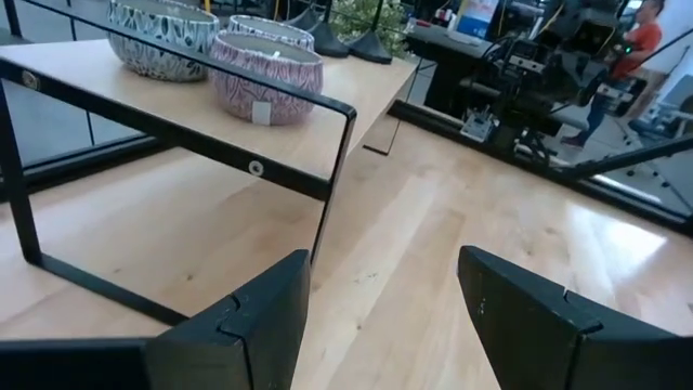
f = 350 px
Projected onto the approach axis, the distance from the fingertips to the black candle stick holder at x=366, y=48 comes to 365 mm.
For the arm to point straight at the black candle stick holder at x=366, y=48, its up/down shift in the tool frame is 82 mm up.
